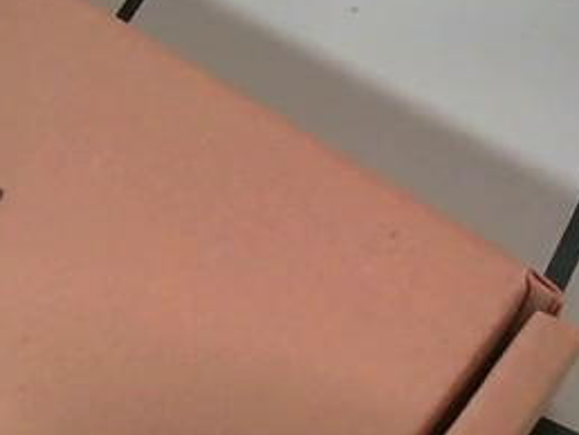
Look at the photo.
Question: what is distance of the surface at <104, 216> to the camera
A) 2.7 cm
B) 23.5 cm
C) 5.6 cm
D) 11.4 cm
Answer: D) 11.4 cm

Question: How far off is the surface at <315, 326> from whoever took this picture?
A) 10.3 cm
B) 4.9 cm
Answer: A) 10.3 cm

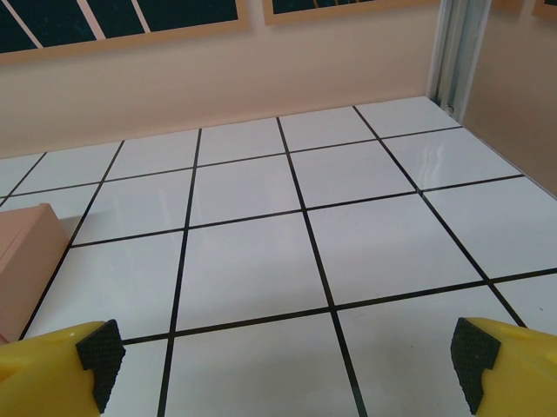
Question: what is distance of the surface at <474, 249> to the camera
A) 23.6 cm
B) 7.5 cm
C) 13.3 cm
Answer: A) 23.6 cm

Question: How far off is the surface at <355, 329> from whoever took this picture?
A) 19.9 cm
B) 11.6 cm
Answer: A) 19.9 cm

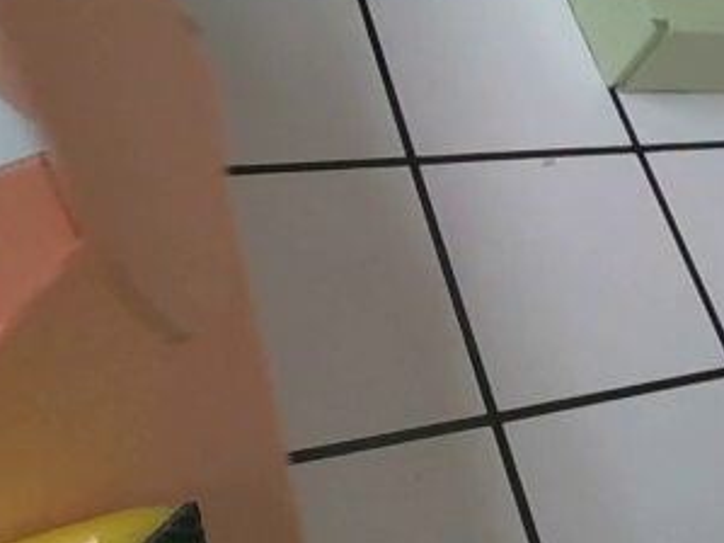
Question: what is distance of the surface at <364, 83> to the camera
A) 22.7 cm
B) 36.0 cm
Answer: B) 36.0 cm

Question: How far off is the surface at <458, 478> from whoever took this picture?
A) 29.2 cm
B) 139.5 cm
C) 304.9 cm
D) 63.8 cm
Answer: A) 29.2 cm

